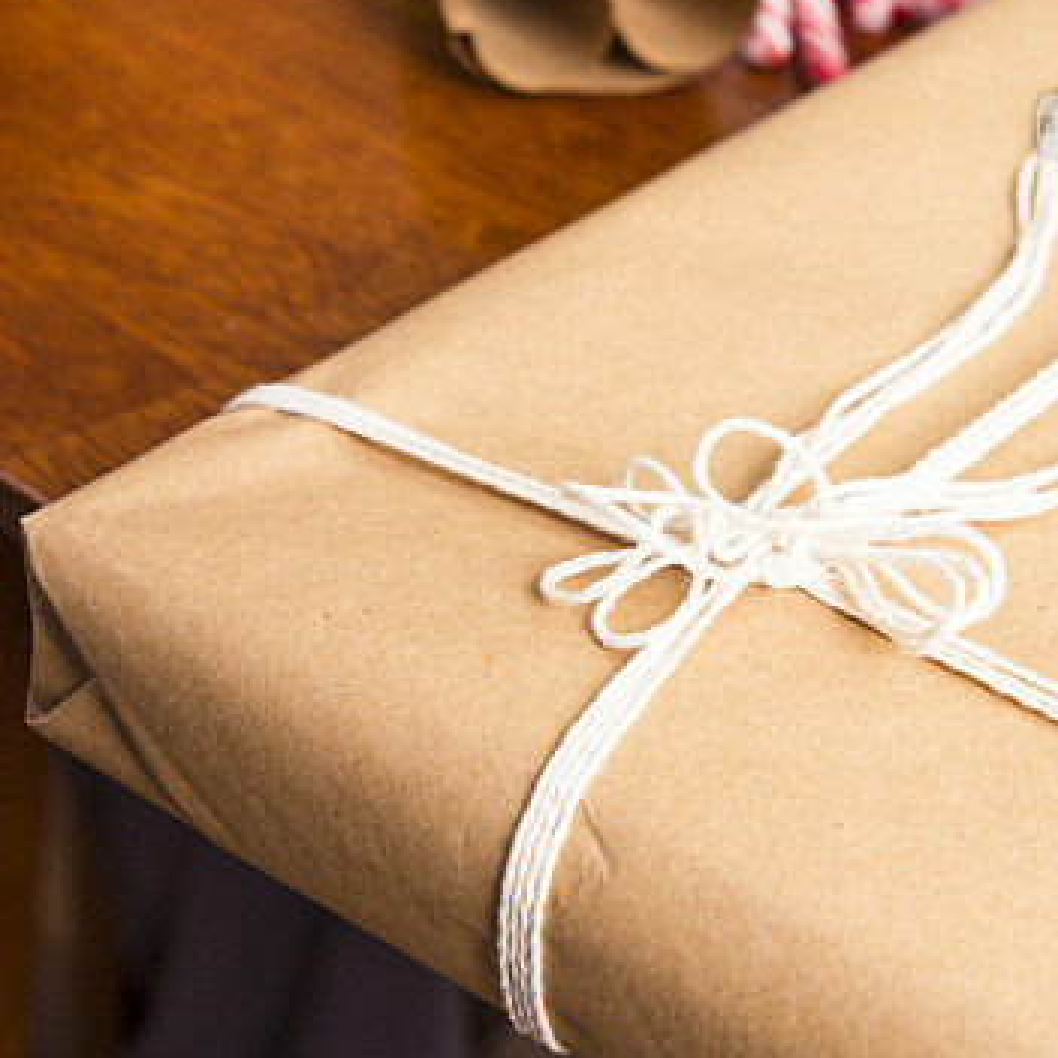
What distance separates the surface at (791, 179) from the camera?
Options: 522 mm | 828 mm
828 mm
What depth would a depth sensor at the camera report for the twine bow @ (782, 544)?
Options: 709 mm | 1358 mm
709 mm
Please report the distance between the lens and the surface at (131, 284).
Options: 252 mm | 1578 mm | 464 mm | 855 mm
855 mm
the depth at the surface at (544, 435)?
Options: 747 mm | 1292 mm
747 mm
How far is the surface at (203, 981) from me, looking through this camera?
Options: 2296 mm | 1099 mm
1099 mm
